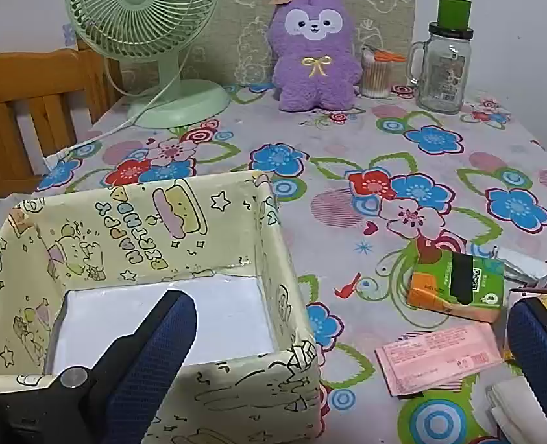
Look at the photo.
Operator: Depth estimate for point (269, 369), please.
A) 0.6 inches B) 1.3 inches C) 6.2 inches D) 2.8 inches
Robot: C)
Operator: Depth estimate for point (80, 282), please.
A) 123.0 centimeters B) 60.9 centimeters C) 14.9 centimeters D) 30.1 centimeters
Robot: D)
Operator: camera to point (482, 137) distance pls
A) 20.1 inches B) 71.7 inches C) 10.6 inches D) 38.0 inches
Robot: A)
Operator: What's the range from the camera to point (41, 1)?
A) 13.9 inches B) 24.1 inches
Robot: B)
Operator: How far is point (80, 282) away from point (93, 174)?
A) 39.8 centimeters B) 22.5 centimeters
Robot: B)
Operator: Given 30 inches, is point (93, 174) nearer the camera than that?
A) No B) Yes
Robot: B)
